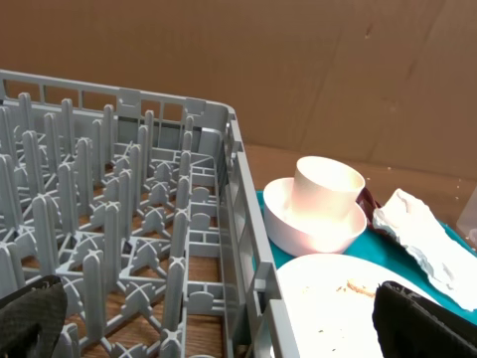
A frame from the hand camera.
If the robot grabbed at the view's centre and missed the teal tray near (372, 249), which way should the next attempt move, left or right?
right
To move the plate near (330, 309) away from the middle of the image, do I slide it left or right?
right
